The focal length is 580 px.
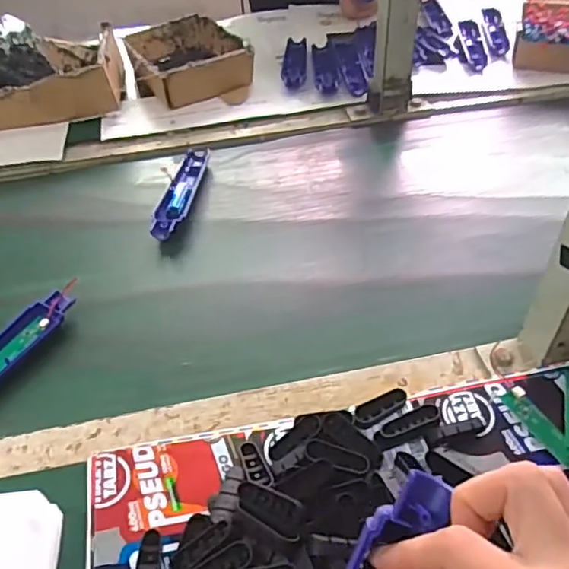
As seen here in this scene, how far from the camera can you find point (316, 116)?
83.4 centimetres

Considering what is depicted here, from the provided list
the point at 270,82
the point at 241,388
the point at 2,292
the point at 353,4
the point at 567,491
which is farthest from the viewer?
the point at 353,4

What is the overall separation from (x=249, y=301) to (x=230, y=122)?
0.367 metres

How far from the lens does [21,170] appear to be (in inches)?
30.47

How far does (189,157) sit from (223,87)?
176mm

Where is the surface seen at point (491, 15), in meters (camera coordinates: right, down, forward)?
(0.371, -0.481, 1.032)

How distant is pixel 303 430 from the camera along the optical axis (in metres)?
0.445

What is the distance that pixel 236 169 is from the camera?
0.752 m

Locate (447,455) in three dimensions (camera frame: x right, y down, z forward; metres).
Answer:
(0.120, 0.126, 0.425)

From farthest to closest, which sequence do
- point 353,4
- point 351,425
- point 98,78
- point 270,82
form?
1. point 353,4
2. point 270,82
3. point 98,78
4. point 351,425

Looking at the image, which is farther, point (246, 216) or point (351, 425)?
point (246, 216)

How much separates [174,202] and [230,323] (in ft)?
0.643

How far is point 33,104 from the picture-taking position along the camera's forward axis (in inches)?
31.17

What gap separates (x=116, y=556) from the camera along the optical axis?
1.308ft

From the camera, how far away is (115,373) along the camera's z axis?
539 mm

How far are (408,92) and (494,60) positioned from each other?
0.694 ft

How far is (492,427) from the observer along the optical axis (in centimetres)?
46.0

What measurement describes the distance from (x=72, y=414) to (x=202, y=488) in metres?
0.162

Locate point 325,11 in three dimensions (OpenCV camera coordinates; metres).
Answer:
(0.077, -0.515, 1.090)

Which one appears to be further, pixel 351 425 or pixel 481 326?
pixel 481 326

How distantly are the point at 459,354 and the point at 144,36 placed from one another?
2.383 feet

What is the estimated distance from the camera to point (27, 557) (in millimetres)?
379

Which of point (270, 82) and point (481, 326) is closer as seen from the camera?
point (481, 326)
